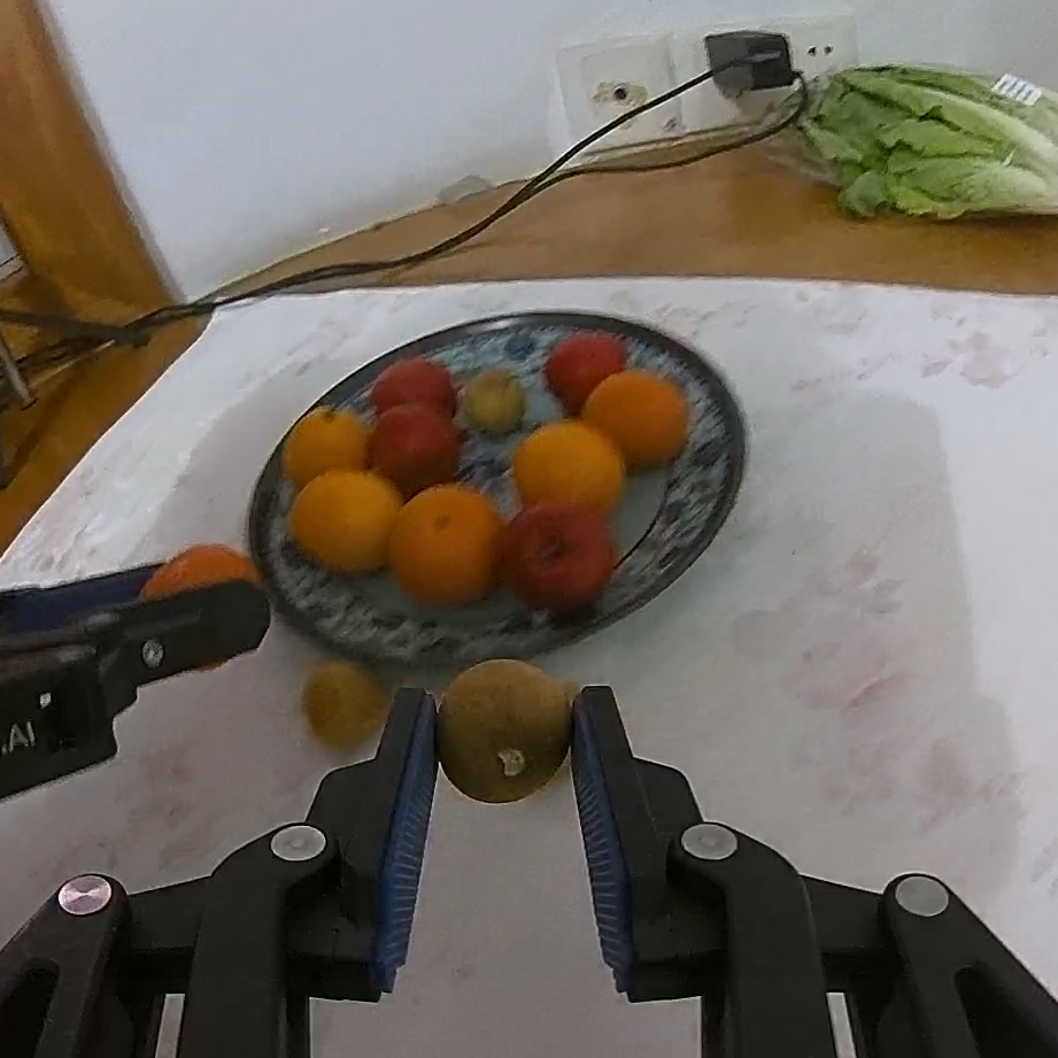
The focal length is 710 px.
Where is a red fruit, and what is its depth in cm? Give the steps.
Pixel: (554, 550)
Edges: (501, 558), (616, 558)
Size in the image = 616 − 501 = 115 px
Real size ≈ 3.0 cm
Depth = focal length × real size ÷ size in the image = 710 × 3.0 ÷ 115 = 18.5 cm
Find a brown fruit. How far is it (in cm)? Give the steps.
Pixel: (503, 717)
Edges: (503, 661), (503, 802)
Size in the image = 802 − 661 = 141 px
Real size ≈ 2.4 cm
Depth = focal length × real size ÷ size in the image = 710 × 2.4 ÷ 141 = 12.1 cm
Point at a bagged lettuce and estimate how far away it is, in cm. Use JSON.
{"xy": [918, 141], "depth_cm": 32.3}
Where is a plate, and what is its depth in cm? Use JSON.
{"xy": [669, 515], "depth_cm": 21.5}
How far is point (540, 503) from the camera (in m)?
0.188
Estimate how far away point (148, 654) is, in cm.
13.3
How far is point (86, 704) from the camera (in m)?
0.096
